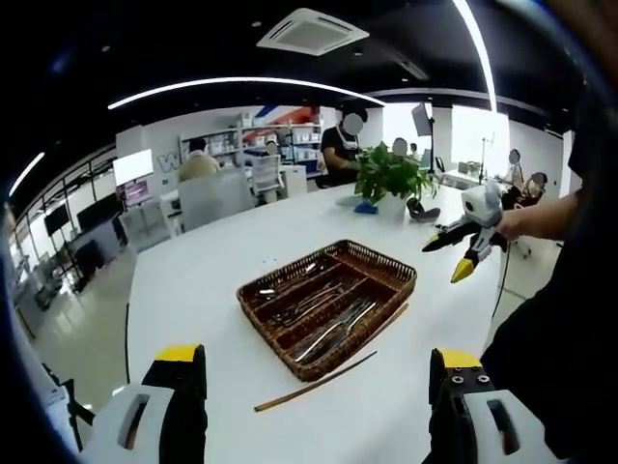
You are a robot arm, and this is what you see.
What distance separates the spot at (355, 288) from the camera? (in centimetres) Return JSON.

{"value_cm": 42.5}

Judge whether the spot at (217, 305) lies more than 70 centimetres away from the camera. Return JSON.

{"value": false}

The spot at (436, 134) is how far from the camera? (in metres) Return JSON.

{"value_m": 3.799}

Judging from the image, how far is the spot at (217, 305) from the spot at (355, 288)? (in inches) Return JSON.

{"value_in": 13.0}

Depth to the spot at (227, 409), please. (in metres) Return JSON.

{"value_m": 0.224}

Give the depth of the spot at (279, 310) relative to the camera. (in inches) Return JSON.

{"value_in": 16.1}

